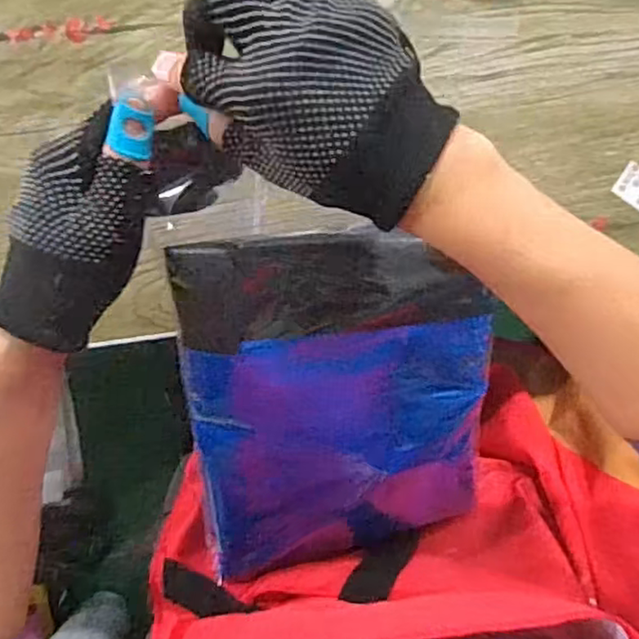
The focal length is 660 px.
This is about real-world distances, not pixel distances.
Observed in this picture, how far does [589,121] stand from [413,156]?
241 mm

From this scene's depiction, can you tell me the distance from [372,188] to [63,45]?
0.297 metres

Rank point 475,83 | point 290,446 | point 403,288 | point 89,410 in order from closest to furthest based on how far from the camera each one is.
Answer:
point 403,288 → point 290,446 → point 475,83 → point 89,410

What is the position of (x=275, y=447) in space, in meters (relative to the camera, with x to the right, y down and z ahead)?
(-0.027, 0.082, 0.417)

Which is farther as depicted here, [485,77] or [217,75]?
[485,77]

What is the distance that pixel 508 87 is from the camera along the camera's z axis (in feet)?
1.503

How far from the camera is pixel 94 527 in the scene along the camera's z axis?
2.976 ft

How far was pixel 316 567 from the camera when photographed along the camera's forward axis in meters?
0.466

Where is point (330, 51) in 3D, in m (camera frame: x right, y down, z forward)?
(0.005, -0.107, 0.266)

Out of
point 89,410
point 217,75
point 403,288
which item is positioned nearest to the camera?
point 217,75

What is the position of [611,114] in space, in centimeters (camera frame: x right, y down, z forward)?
(20.3, -14.2, 45.4)

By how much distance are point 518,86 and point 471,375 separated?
0.694ft

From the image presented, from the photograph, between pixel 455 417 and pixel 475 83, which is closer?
pixel 455 417

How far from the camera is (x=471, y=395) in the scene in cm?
40.2

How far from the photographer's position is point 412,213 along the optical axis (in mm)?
290

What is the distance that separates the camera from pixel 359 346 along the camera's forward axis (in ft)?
1.268

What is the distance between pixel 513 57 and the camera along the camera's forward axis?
45.9cm

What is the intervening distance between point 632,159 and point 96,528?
2.637ft

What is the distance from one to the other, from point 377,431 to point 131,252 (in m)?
0.189

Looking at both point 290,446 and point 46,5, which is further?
point 46,5

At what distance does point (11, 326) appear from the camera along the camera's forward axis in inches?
11.78

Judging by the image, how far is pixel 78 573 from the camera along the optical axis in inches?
34.87

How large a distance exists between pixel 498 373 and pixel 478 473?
88mm
